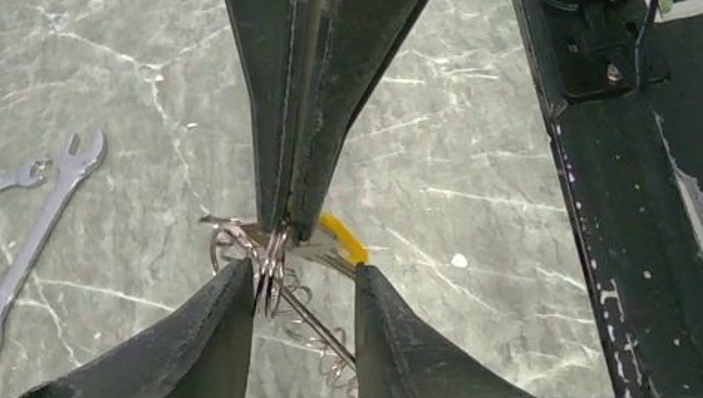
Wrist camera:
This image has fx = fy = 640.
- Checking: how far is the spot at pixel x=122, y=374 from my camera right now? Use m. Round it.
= 0.08
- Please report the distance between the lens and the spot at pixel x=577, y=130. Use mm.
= 436
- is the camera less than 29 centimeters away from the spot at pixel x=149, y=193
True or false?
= false
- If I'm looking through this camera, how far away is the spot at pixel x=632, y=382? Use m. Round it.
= 0.36
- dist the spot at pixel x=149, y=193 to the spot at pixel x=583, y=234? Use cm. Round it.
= 33
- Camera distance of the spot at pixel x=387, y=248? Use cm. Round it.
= 44
